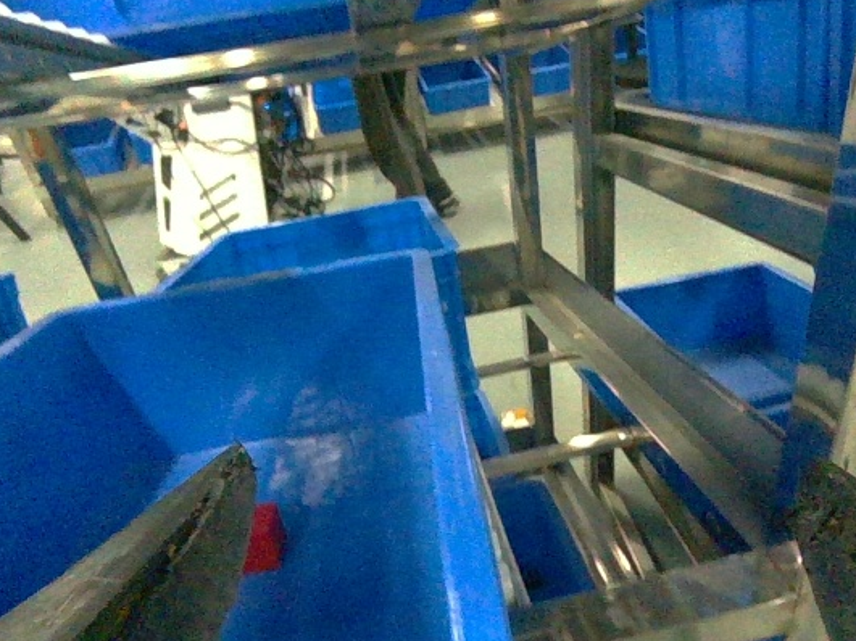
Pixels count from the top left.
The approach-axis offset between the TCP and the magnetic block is 249 millimetres.
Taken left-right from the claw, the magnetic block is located 156 millimetres to the left.
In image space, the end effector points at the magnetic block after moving down.
